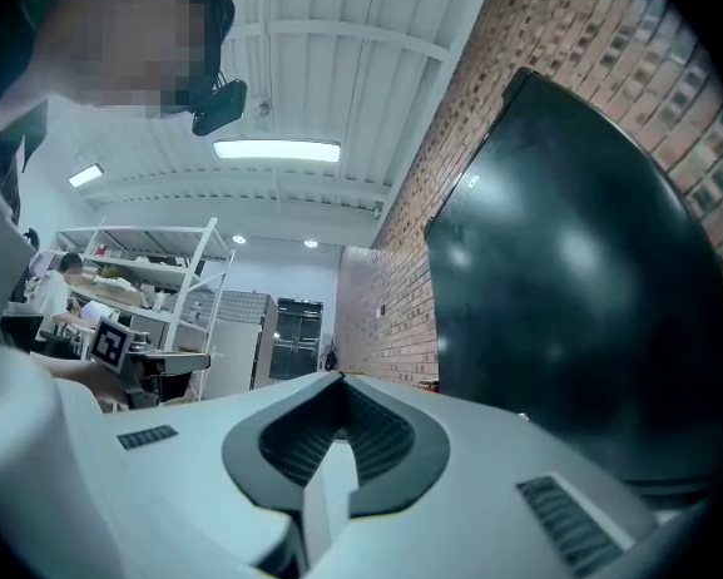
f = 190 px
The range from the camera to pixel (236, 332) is 95 in.
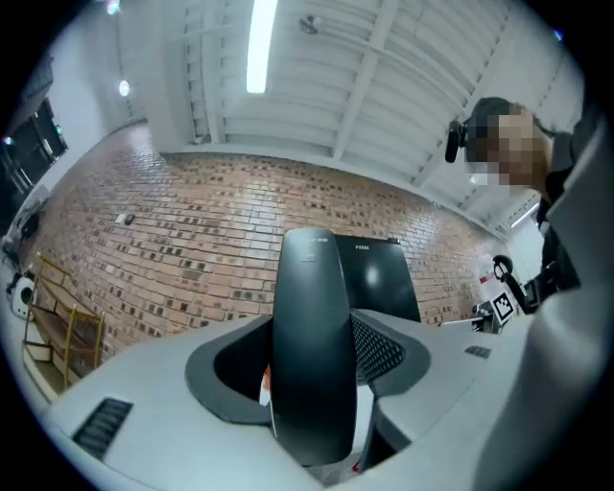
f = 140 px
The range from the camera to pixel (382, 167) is 74 in.
